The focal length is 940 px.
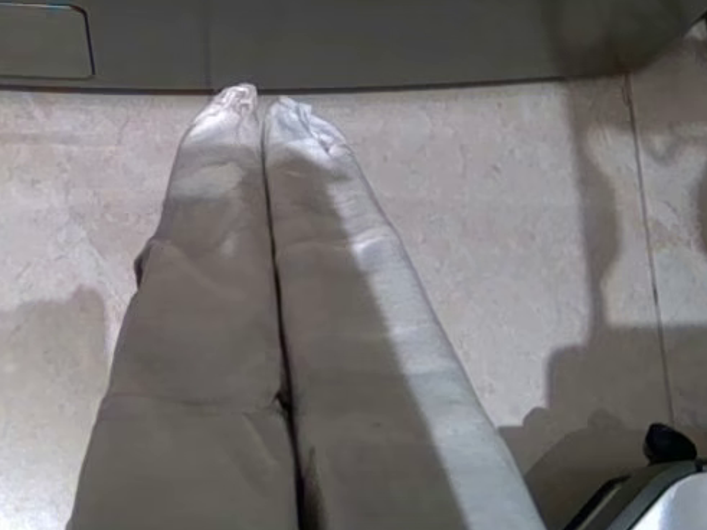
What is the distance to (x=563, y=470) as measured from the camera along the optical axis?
712 mm

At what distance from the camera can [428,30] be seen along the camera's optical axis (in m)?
0.65

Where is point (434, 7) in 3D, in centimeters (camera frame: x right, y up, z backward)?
(5.0, 16.5, -61.3)

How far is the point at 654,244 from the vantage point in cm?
76.4

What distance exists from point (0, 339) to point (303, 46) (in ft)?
0.98

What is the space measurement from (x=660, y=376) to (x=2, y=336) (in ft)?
1.56

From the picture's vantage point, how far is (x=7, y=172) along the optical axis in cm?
68.3

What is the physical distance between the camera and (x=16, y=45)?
610mm

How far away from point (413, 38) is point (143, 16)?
0.19 metres

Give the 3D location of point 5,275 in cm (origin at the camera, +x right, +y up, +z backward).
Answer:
(-25.4, -0.9, -66.6)

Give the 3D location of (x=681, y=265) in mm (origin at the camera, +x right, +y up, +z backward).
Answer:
(240, 2, -765)

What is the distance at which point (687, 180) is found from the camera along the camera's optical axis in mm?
781

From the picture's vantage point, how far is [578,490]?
2.332ft

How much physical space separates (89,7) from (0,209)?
0.630 feet

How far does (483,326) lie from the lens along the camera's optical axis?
0.72 metres

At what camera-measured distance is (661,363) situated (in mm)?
744
